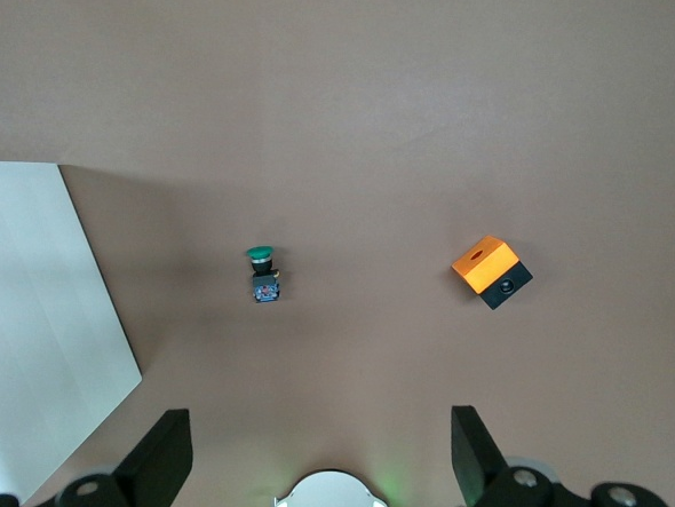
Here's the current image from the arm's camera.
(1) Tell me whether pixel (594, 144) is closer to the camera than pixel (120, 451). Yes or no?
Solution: Yes.
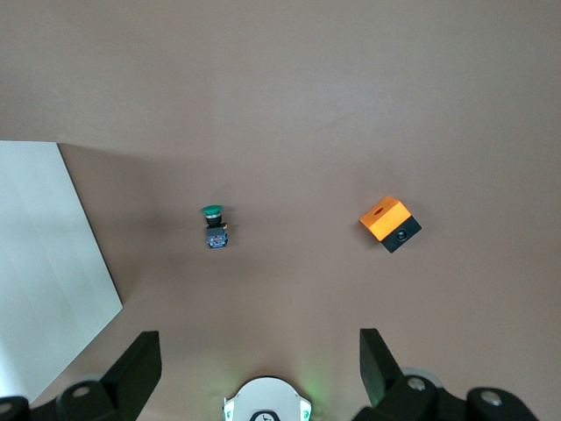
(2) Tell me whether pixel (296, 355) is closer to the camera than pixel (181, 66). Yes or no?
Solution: No.
